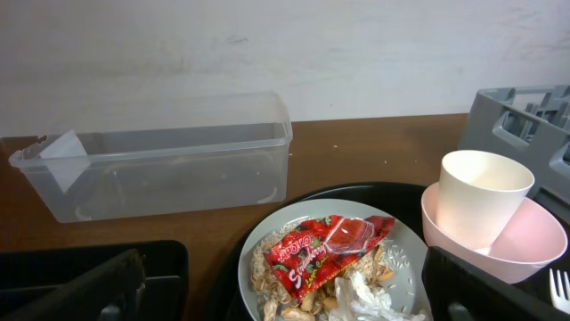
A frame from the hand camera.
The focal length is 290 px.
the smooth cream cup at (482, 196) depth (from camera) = 25.4 cm.
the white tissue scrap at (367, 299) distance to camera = 22.6 cm.
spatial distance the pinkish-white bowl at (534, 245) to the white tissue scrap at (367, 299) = 18.1 cm.
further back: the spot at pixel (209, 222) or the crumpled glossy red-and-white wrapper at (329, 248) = The spot at pixel (209, 222).
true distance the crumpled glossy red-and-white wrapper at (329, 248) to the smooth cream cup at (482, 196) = 14.3 cm.
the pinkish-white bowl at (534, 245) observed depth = 27.2 cm.
